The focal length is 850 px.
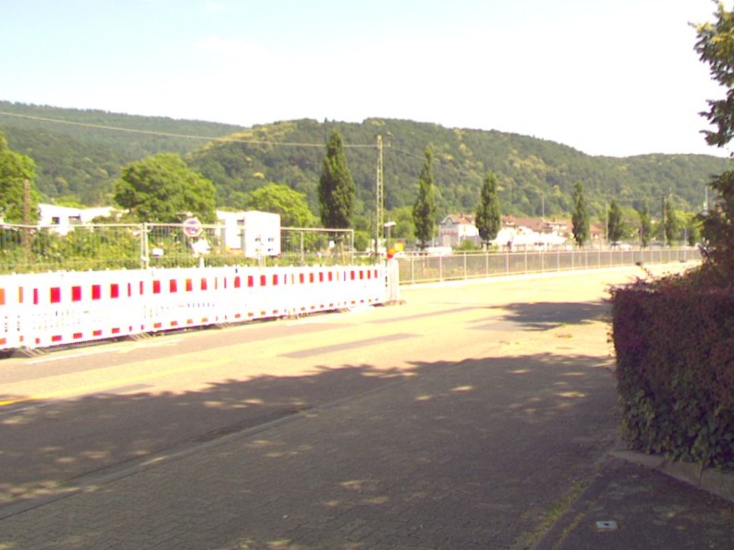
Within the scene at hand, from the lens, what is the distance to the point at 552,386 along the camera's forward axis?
29.5ft

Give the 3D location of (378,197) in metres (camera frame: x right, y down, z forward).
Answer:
(0.91, -5.33, 60.10)

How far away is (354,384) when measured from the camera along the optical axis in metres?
10.4

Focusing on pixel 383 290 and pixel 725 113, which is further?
pixel 383 290

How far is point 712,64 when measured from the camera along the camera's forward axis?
54.2 ft

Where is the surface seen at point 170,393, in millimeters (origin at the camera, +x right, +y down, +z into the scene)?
(-2160, 1281, 9853)

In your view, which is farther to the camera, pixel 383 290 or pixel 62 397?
pixel 383 290

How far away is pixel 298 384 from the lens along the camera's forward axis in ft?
33.8

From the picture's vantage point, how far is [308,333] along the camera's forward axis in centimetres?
1587

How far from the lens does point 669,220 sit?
7442 cm

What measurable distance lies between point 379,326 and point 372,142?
44176mm

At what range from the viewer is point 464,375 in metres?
10.1

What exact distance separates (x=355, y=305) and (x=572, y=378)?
40.3 feet

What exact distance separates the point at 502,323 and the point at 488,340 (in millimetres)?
3161

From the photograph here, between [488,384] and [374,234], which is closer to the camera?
[488,384]

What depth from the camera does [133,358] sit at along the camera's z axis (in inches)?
503

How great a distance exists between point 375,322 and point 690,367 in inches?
525

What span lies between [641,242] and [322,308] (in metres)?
54.6

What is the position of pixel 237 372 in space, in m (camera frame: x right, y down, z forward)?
(-1.67, 1.23, 11.45)

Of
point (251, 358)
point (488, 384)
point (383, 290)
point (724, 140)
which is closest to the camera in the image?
point (488, 384)

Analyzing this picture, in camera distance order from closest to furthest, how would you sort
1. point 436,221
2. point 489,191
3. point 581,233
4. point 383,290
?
point 383,290, point 436,221, point 489,191, point 581,233

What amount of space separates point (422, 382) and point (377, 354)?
2.95 metres

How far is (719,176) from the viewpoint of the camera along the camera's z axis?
1639 cm
